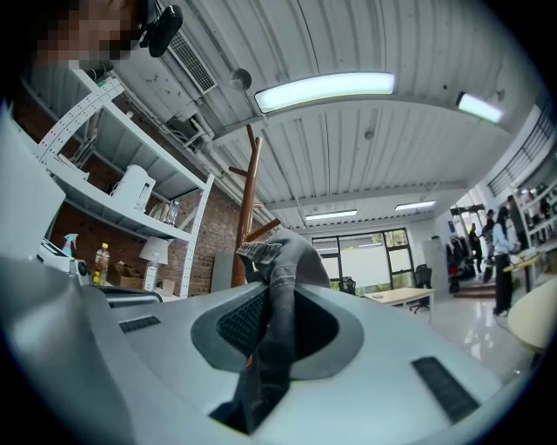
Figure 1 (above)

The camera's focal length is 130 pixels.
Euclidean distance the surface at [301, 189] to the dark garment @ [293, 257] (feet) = 8.7
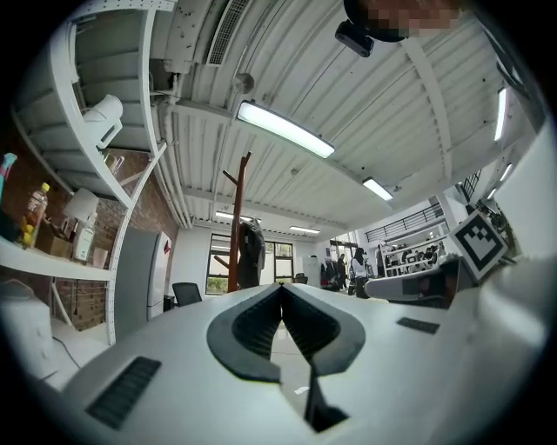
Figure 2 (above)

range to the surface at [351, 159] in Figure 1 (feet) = 6.1
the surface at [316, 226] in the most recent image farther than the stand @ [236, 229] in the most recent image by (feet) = 12.9
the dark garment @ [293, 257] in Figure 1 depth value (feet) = 0.3
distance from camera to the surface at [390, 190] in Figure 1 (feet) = 7.7
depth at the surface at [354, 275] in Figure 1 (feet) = 12.3
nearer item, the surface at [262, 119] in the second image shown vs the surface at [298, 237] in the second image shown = surface at [262, 119] in the second image shown
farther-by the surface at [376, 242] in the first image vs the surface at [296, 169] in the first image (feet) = 5.6
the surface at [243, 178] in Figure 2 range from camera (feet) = 2.0
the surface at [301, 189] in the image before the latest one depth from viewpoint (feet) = 8.7
